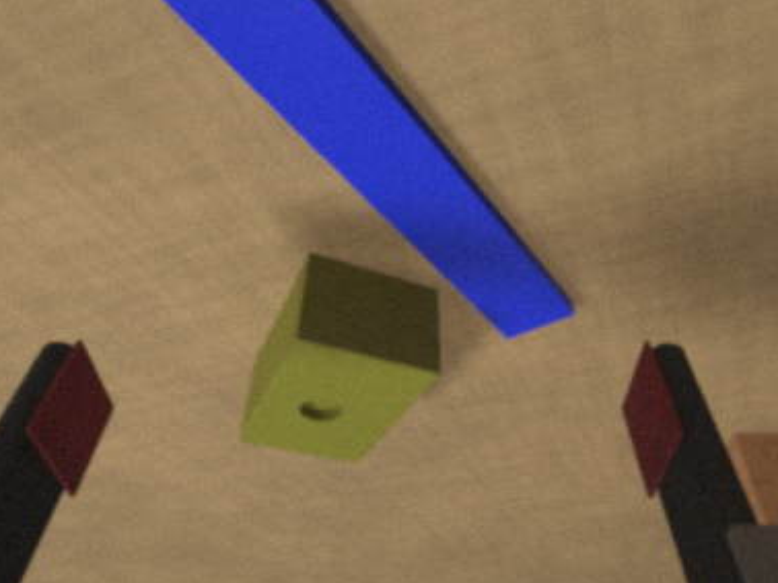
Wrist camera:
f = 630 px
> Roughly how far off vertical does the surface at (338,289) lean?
~0 degrees
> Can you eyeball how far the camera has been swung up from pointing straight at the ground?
~52 degrees
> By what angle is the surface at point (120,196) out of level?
~0 degrees
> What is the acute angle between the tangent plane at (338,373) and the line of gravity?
~90 degrees
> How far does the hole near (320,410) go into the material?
~4 mm
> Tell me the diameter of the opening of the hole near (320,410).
~12 mm
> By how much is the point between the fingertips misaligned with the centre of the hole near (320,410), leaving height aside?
~56 mm
